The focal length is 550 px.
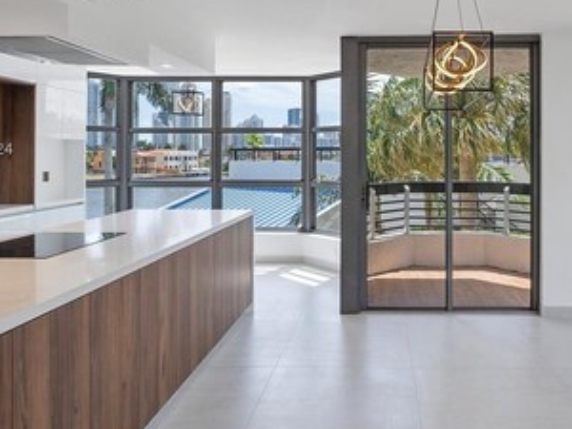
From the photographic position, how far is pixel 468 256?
525 centimetres

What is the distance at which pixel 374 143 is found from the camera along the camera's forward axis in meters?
5.16

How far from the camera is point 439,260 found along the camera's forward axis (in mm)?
5124

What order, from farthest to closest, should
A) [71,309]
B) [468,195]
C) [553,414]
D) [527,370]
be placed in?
1. [468,195]
2. [527,370]
3. [553,414]
4. [71,309]

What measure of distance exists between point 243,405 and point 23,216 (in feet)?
10.4

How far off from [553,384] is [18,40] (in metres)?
3.57

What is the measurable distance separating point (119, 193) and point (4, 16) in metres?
4.92

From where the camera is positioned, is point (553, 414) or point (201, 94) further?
point (201, 94)

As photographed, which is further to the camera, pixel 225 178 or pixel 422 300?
pixel 225 178

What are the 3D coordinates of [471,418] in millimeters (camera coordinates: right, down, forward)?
(1025, 1098, 3010)

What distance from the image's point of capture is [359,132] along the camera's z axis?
196 inches

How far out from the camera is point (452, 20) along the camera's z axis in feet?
13.8

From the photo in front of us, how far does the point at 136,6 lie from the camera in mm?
3476

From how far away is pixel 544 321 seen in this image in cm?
462

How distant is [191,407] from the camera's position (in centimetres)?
340

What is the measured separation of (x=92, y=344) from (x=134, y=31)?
193 centimetres

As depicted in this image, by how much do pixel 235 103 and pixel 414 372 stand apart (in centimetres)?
468

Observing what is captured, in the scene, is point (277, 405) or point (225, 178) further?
point (225, 178)

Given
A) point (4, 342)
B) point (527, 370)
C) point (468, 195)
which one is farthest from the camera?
point (468, 195)

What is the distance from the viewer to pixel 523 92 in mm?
4737

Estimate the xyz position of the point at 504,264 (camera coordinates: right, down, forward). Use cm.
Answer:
(213, 48, 517)

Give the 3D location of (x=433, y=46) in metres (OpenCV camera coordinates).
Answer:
(0.88, -1.00, 3.10)

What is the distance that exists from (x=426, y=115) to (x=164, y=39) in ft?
7.83
